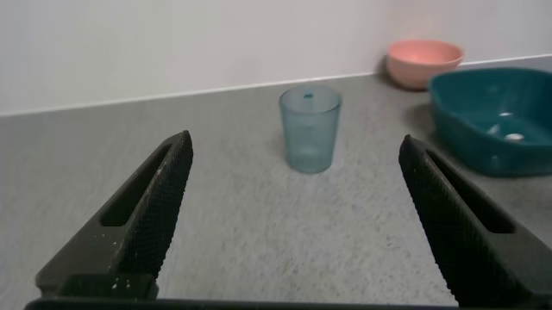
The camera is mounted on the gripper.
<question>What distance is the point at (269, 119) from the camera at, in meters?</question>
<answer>0.556m</answer>
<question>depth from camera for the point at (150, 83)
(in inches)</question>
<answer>25.9in</answer>
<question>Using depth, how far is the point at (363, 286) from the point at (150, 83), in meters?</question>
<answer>0.614m</answer>
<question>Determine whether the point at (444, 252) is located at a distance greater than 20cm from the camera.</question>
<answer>no</answer>
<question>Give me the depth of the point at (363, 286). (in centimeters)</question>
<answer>28.3cm</answer>
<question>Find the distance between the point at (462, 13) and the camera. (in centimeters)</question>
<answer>61.3cm</answer>
